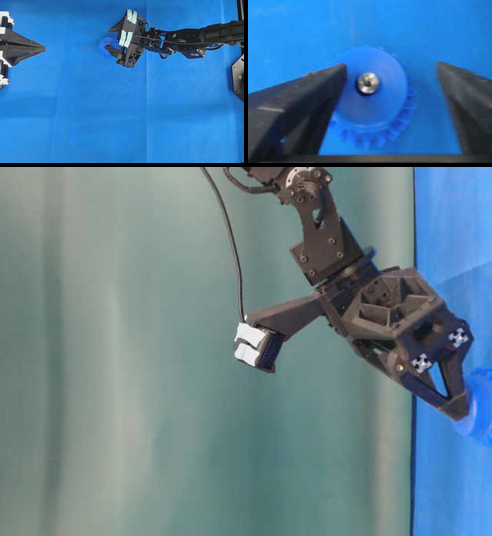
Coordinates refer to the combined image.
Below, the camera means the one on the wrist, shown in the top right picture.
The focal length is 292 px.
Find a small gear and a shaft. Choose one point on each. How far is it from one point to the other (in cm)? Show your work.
Small gear: pixel (377, 104), depth ~ 15.8 cm
Shaft: pixel (368, 83), depth ~ 15.9 cm
Gap in the image plane ~ 1.2 cm
Depth gap = 15.9 - 15.8 = 0.1 cm
Straight-line distance = sqrt(gap in the image plane**2 + depth gap**2) = sqrt(1.2**2 + 0.1**2) = 1.2 cm
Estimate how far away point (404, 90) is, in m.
0.16
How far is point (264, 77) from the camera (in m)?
0.20
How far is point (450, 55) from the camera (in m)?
0.22
